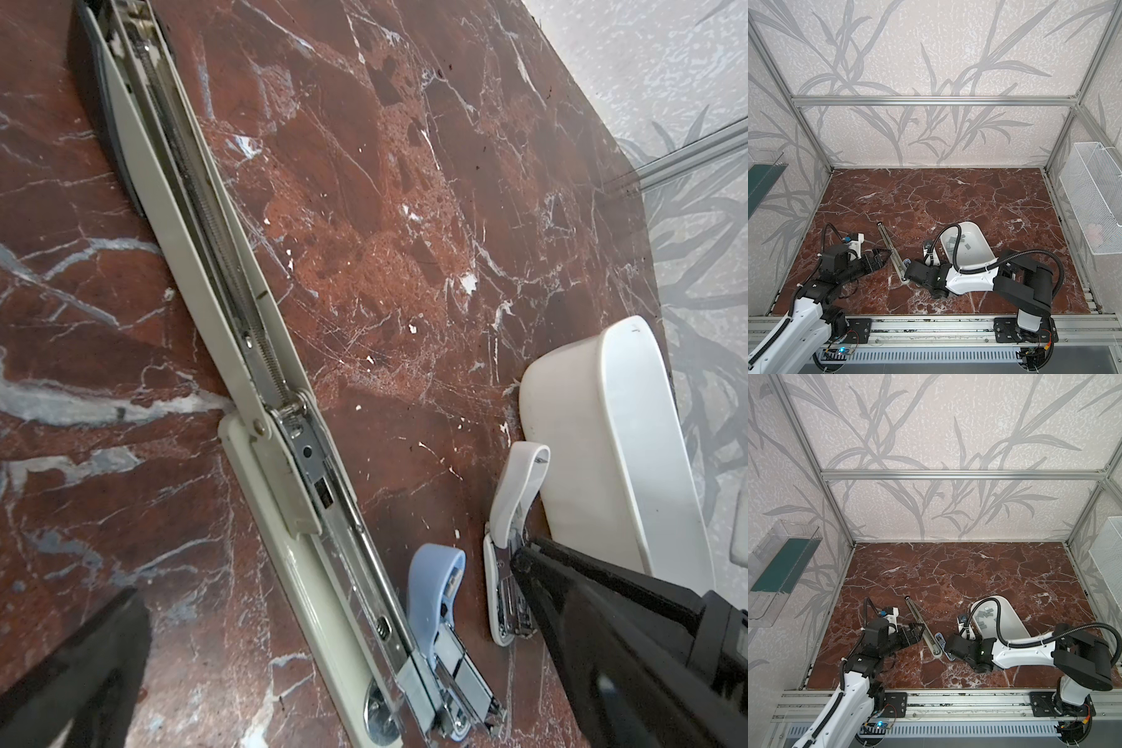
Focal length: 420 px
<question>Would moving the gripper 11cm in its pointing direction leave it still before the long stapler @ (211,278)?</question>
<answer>No.</answer>
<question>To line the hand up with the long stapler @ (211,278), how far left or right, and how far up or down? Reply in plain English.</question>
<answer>Pointing the fingers straight at the long stapler @ (211,278) calls for a shift of 4.6cm to the left and 5.1cm up.</answer>
